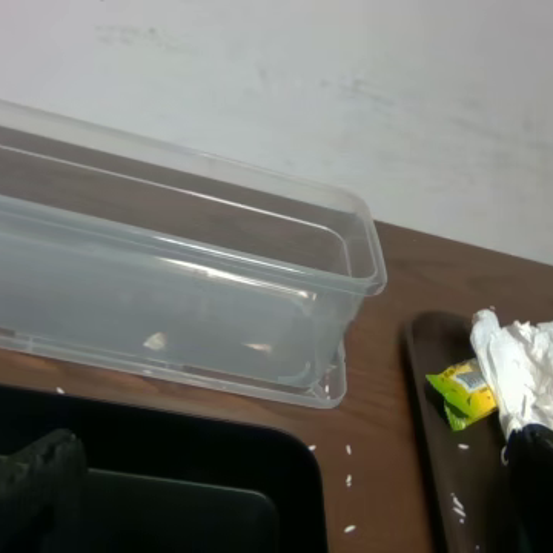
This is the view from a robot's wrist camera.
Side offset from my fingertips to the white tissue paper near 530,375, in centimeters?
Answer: Right 17.1 centimeters
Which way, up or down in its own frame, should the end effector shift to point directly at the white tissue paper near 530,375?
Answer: Down
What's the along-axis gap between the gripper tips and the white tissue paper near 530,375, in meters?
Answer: 0.220 meters
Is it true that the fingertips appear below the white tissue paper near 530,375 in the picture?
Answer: Yes
